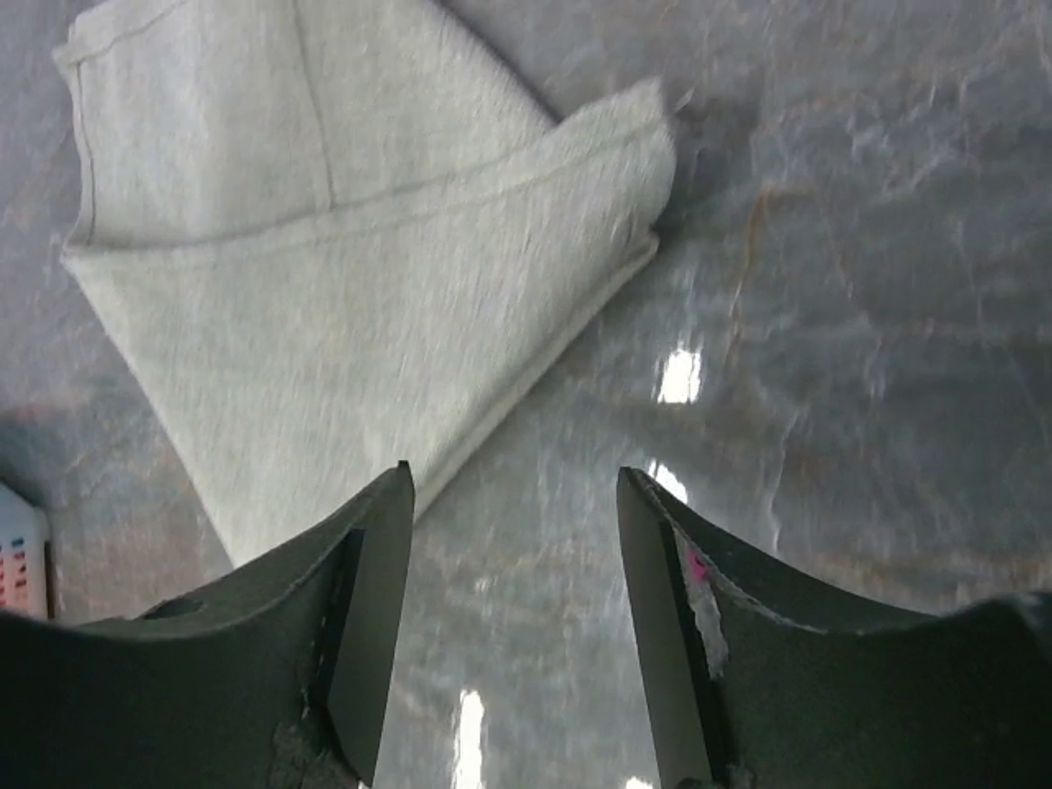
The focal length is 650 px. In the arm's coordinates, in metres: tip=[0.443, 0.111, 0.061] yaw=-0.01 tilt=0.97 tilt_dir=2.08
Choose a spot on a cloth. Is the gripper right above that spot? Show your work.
Cloth: at (341, 242)
Spot straight below the gripper: (607, 459)
Offset right in the image ~ -0.111 m
Offset up in the image ~ 0.072 m
Image right, in the arm's axes = (cos(yaw), sin(yaw)) = (cos(-0.01), sin(-0.01)) = (1.000, -0.010)
Image up, in the arm's axes = (-sin(yaw), cos(yaw)) = (0.010, 1.000)
Move = offset right * image right + offset up * image up = -0.111 * (1.000, -0.010) + 0.072 * (0.010, 1.000) = (-0.110, 0.073) m
Goal = tip + move = (0.443, 0.111) + (-0.110, 0.073) = (0.333, 0.184) m
Distance to move = sqrt((-0.110)**2 + 0.073**2) = 0.132 m
Lined up (within 0.02 m)? 0.132 >= 0.02, so no
